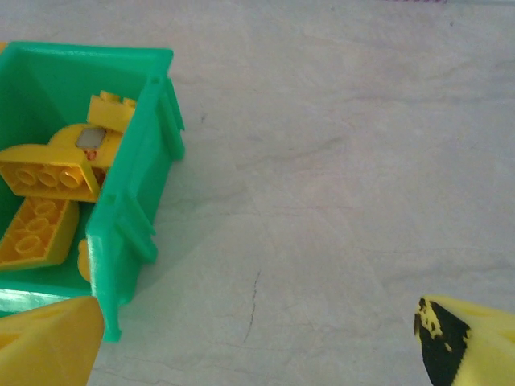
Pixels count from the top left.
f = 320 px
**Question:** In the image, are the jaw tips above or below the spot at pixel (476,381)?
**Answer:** above

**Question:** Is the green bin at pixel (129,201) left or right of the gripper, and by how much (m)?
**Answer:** left by 0.066

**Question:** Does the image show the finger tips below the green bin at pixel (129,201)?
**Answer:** yes

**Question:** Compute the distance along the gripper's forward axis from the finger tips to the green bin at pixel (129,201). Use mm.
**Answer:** 76

